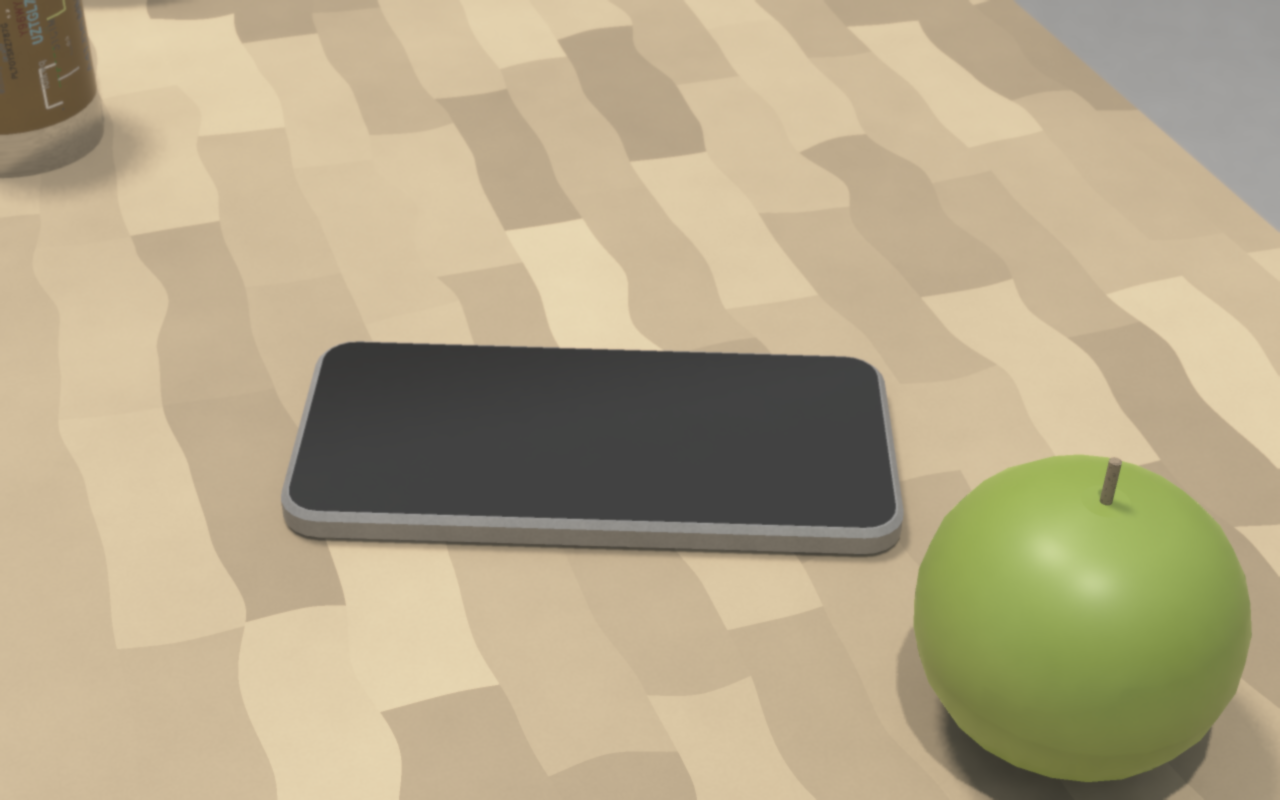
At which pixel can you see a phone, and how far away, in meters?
(595, 449), 0.453 meters

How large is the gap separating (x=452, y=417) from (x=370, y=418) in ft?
0.07

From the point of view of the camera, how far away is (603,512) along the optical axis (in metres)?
0.43

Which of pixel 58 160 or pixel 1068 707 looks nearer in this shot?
pixel 1068 707

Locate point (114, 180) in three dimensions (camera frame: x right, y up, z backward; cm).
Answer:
(-16.2, 6.8, -56.4)

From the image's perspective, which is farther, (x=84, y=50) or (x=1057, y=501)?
(x=84, y=50)

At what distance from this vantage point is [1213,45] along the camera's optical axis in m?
2.10

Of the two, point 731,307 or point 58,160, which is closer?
point 731,307

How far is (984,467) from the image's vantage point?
46.4cm

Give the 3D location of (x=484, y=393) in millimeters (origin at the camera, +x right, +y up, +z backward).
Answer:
(-40, 2, -470)

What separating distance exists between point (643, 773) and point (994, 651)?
0.08 m

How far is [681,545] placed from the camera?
17.09 inches

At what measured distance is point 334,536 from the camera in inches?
17.10

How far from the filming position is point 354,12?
0.66 metres

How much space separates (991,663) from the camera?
1.159 feet

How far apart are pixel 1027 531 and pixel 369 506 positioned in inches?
6.29

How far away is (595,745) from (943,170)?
0.869 feet

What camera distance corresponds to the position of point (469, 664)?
405mm
